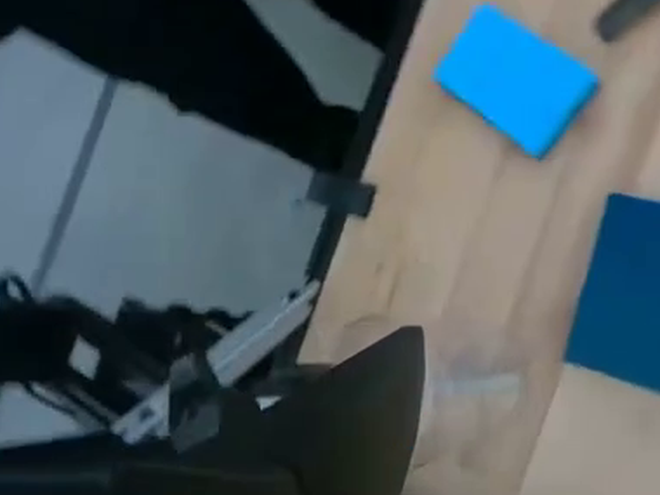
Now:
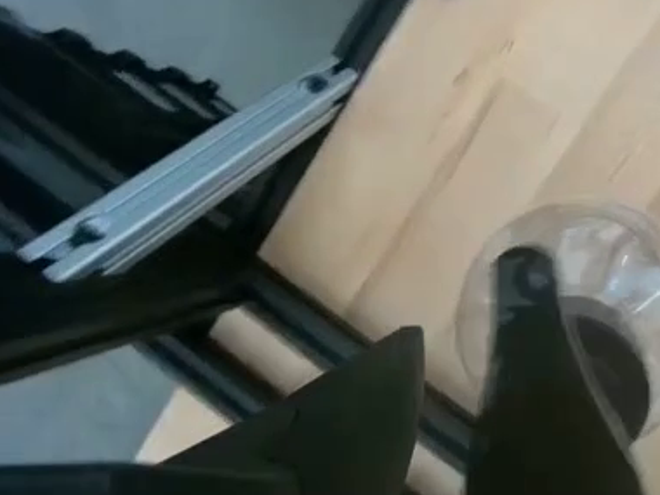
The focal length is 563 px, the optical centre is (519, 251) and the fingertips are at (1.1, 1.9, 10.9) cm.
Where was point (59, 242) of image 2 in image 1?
[132, 420]
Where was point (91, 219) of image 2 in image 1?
[150, 403]
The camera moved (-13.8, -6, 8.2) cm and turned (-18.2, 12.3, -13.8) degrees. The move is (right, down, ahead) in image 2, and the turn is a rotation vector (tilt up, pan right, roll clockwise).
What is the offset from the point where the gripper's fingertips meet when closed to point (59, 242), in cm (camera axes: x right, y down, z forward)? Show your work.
Same point in image 1: (132, 420)
Lens distortion: small
Without the rotation = (132, 420) rotated by (18.2, -12.3, 13.8) degrees = (-83, 123)
Parallax in x = -83 - 59 = -142 px
Pixels from centre = -83 - 519 = -602 px
Depth = (focal length * move right - pixels from centre * move ahead) / parallax = (563 * (-13.8) - (-602) * 8.2) / (-142) = (-7769.4 - (-4936.4)) / (-142) = -2833 / (-142) = 20.0 cm
Right of the camera ~ -16.6 cm
Down from the camera ~ -0.3 cm
From the fingertips = (right, down, depth) - fingertips = (-16.6, -0.3, 20.0) - (1.1, 1.9, 10.9) = (-17.7, -2.2, 9.1) cm
Between the fingers? no
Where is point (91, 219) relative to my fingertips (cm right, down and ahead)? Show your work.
Same point in image 1: (150, 403)
Lens distortion: small
Without the rotation = (150, 403) rotated by (18.2, -12.3, 13.8) degrees = (-58, 108)
Parallax in x = -58 - 91 = -149 px
Pixels from centre = -58 - 519 = -577 px
Depth = (focal length * move right - pixels from centre * move ahead) / parallax = (563 * (-13.8) - (-577) * 8.2) / (-149) = (-7769.4 - (-4731.4)) / (-149) = -3038 / (-149) = 20.4 cm
Right of the camera ~ -15.7 cm
Down from the camera ~ -1.2 cm
From the fingertips = (right, down, depth) - fingertips = (-15.7, -1.2, 20.4) - (1.1, 1.9, 10.9) = (-16.8, -3.1, 9.5) cm
Between the fingers? no
